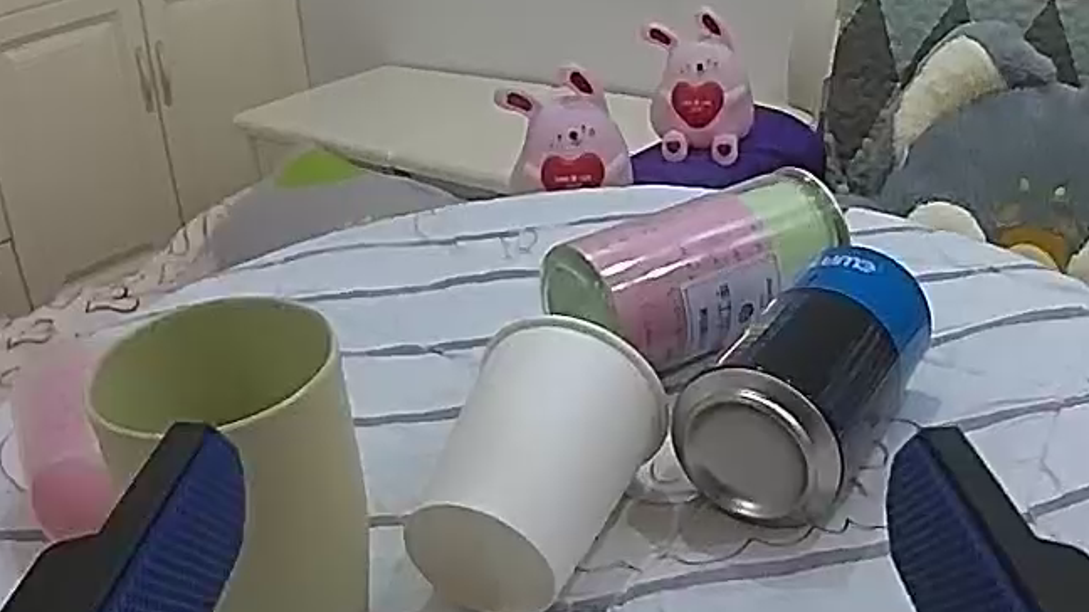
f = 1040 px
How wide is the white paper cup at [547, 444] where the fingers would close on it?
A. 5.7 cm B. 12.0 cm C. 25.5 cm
A
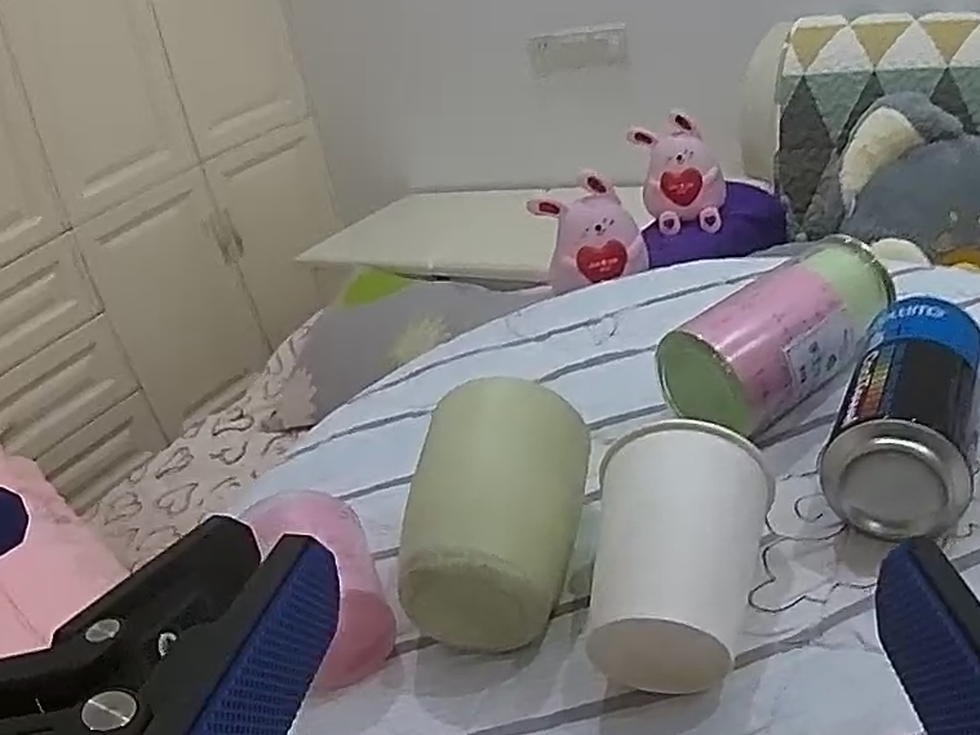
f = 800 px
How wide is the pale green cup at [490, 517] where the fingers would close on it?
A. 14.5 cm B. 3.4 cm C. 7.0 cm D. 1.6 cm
C
